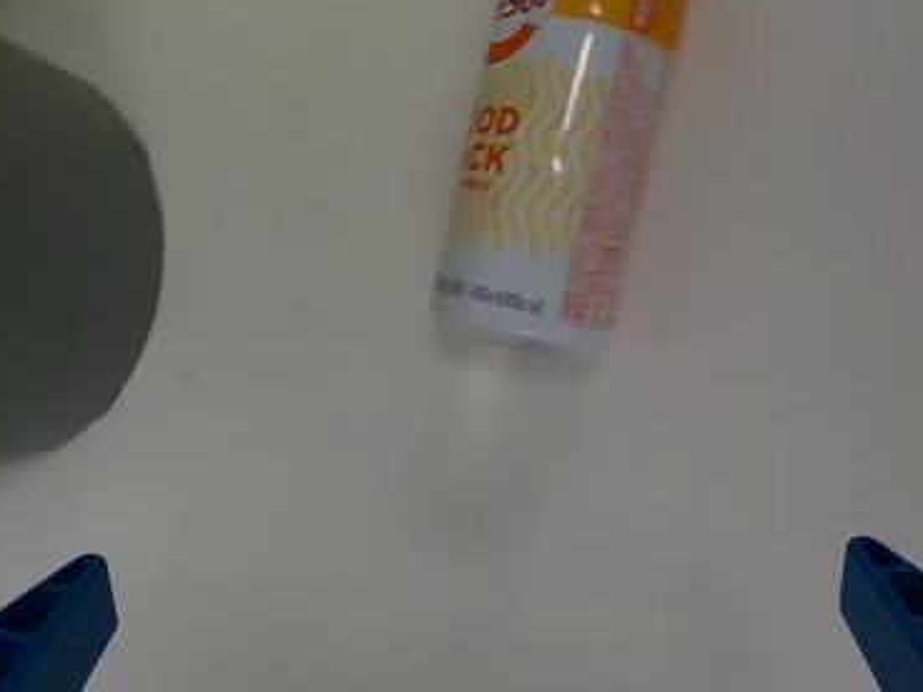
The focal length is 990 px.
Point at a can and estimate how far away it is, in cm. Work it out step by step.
Position in the image: (588, 26)
Edges: (480, 80), (656, 120)
Apparent span = √((656 − 480)² + (120 − 80)²) = 180 px
Real span ≈ 5.0 cm
Depth = focal length × real span ÷ apparent span = 990 × 5.0 ÷ 180 = 27.5 cm
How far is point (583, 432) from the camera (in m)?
0.30
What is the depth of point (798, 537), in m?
0.28
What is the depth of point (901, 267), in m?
0.27
